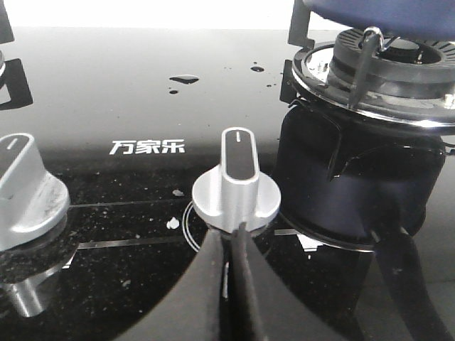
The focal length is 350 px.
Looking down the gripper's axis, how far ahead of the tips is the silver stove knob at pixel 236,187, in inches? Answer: 1
